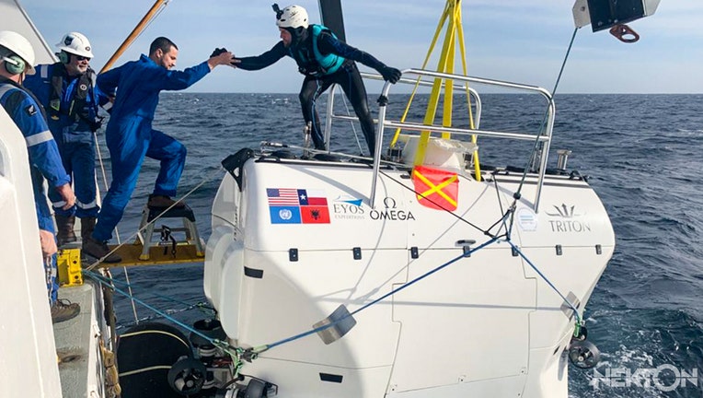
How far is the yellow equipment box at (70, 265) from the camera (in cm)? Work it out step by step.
Edges: (68, 248), (71, 286)
Real size ≈ 29.7 cm
Size in pixels = √((71 - 68)² + (286 - 248)²) = 38 px
Focal length ≈ 540 px
Distance = focal length · real size / size in pixels = 540 · 29.7 / 38 = 422.1 cm
